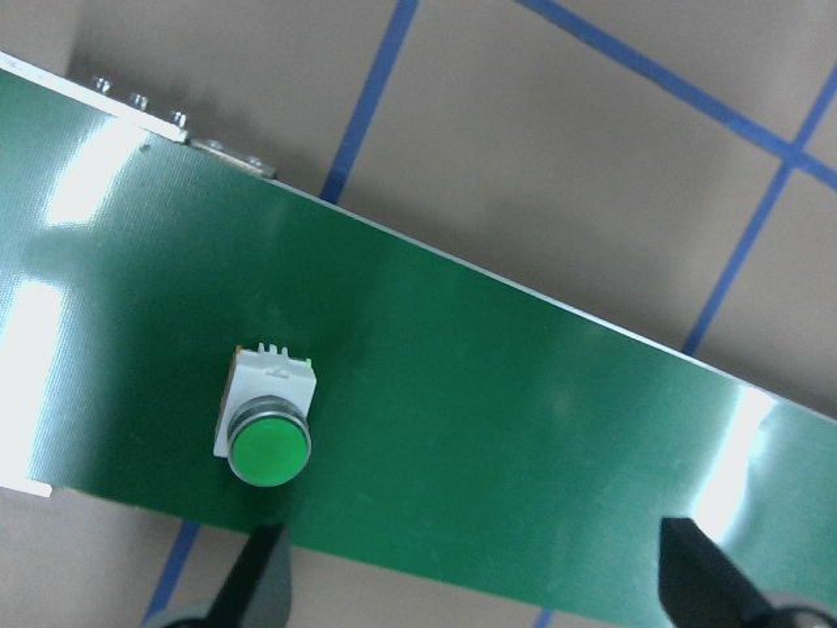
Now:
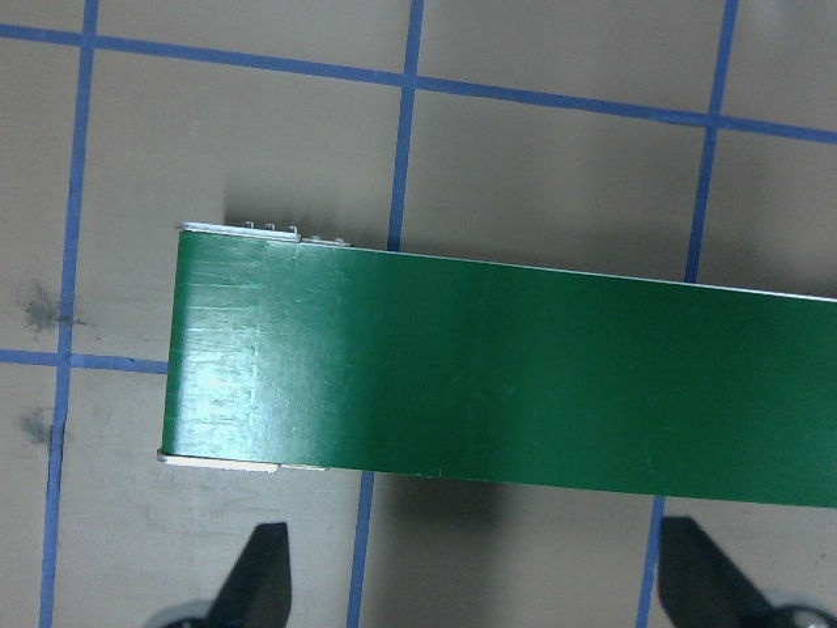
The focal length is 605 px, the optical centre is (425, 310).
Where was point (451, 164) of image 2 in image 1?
[455, 93]
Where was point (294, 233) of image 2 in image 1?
[179, 126]
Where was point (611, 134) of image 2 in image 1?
[675, 127]
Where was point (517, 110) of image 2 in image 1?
[569, 47]
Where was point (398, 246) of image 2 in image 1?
[338, 192]
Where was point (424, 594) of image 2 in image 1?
out of view
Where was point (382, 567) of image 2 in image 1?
[194, 612]
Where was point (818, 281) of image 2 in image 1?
[825, 387]
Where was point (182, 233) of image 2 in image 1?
out of view
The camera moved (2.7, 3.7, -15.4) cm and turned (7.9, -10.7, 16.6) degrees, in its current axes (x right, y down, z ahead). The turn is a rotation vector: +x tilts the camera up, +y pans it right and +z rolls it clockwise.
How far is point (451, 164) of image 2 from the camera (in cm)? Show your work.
Match in image 1: (455, 93)
Lens distortion: small
Corrected for the turn = (455, 93) rotated by (-7.9, 10.7, -16.6) degrees = (515, 164)
Disparity in x = 515 - 451 = 64 px
Pixels from centre = 515 - 425 = 90 px
Depth = (focal length * move right - pixels from centre * move ahead) / disparity = (605 * 2.7 - 90 * (-15.4)) / 64 = (1633.5 - (-1386)) / 64 = 3019.5 / 64 = 47.2 cm
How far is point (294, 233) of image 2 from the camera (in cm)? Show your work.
Match in image 1: (179, 126)
Lens distortion: small
Corrected for the turn = (179, 126) rotated by (-7.9, 10.7, -16.6) degrees = (279, 276)
Disparity in y = 276 - 233 = 43 px
Pixels from centre = 276 - 310 = -34 px
Depth = (focal length * move down - pixels from centre * move ahead) / disparity = (605 * 3.7 - (-34) * (-15.4)) / 43 = (2238.5 - 523.6) / 43 = 1714.9 / 43 = 39.9 cm
